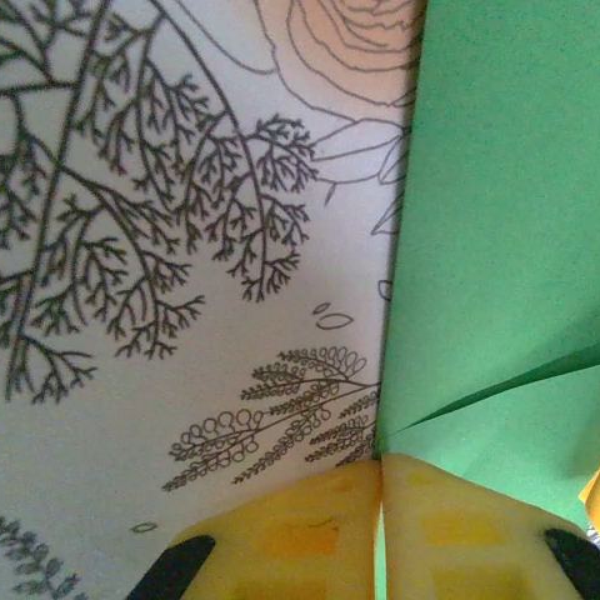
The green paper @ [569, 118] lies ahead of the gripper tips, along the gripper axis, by 2.1 cm.
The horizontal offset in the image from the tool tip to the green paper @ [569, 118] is 3.3 cm right.
